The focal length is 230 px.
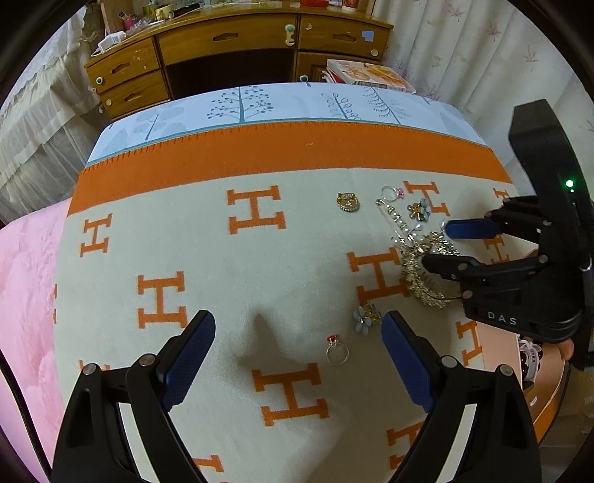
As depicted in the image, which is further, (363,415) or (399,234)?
(399,234)

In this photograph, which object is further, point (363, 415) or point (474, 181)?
point (474, 181)

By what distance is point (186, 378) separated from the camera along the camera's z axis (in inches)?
2.96

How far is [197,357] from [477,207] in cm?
31.1

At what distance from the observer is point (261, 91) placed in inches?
10.30

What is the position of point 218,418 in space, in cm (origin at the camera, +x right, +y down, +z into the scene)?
(-5.4, 11.8, 12.4)

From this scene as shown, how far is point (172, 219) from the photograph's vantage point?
0.178 meters

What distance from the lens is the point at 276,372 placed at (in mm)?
141

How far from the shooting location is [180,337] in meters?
0.085

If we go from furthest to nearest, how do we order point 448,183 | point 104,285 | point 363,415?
point 448,183
point 104,285
point 363,415

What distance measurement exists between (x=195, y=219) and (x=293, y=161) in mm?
106

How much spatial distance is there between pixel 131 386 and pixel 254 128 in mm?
252

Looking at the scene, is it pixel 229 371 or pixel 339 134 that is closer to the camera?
pixel 229 371

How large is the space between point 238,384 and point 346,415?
3.17 inches

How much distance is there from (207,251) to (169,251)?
3.5 centimetres

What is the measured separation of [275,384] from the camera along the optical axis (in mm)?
138

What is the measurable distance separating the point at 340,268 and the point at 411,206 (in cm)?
9.9

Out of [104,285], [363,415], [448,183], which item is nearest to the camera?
[363,415]

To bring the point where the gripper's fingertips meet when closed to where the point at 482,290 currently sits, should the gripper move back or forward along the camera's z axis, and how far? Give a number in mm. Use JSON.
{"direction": "back", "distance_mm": 29}

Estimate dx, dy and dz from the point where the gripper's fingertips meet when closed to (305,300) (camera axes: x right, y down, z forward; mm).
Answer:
(8, -1, 31)

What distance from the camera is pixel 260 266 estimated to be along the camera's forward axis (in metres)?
0.168

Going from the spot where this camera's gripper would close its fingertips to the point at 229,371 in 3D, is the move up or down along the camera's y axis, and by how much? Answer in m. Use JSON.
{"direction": "down", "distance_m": 0.048}

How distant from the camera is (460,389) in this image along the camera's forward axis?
51 millimetres

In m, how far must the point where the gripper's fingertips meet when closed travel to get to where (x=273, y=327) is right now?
0.032

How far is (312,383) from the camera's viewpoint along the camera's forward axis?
139 mm

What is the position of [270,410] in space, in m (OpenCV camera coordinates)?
(-0.017, 0.109, 0.130)

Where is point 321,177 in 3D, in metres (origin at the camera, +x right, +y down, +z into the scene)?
(0.024, -0.070, 0.203)
